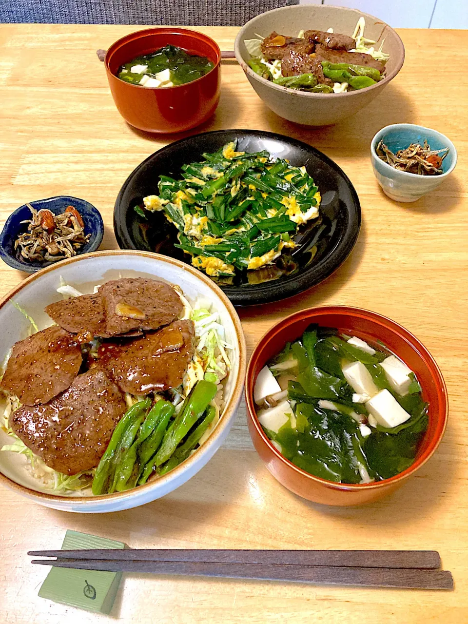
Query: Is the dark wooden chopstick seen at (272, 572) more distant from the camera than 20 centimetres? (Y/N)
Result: Y.
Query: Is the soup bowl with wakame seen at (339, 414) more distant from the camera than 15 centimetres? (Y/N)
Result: Y.
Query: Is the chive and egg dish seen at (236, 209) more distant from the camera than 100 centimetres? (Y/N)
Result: N.
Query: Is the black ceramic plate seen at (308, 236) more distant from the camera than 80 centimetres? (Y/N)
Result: N.
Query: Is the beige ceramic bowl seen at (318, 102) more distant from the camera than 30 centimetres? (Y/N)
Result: Y.
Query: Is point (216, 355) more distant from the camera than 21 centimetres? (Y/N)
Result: Y.
